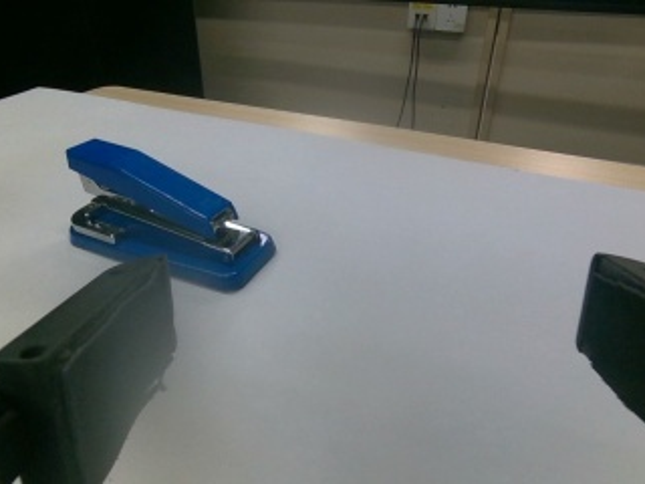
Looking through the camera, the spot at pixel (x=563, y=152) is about 137.8 cm away.
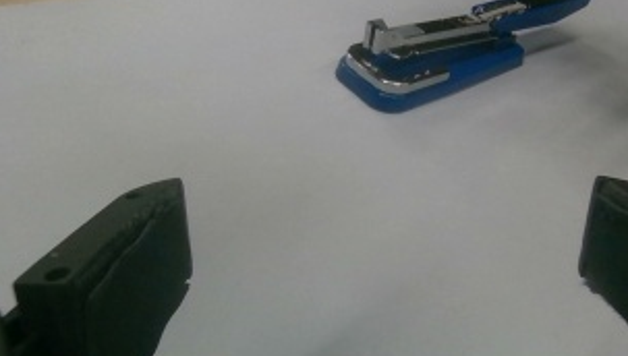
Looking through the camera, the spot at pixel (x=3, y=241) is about 18.0 cm away.
